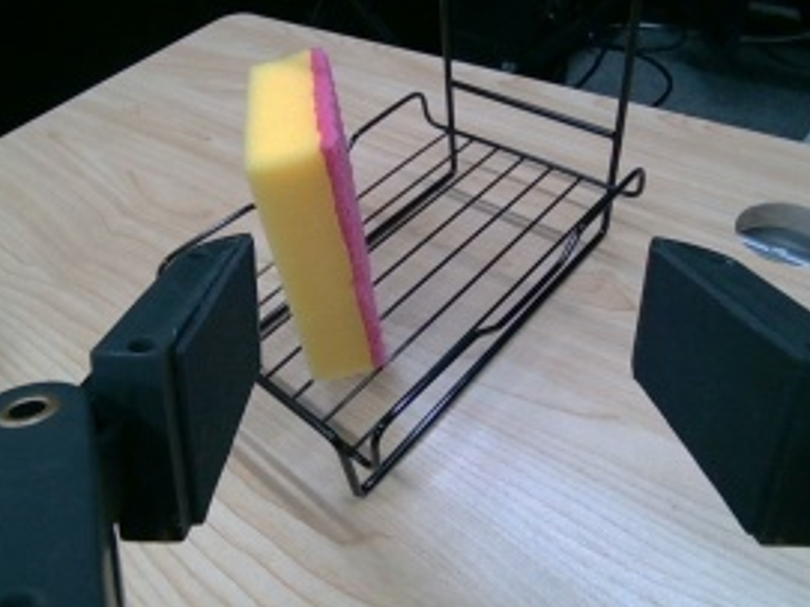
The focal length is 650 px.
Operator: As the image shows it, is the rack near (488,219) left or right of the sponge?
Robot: Right
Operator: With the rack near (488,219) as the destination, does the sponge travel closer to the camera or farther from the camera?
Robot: Farther
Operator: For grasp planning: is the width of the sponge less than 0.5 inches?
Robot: No
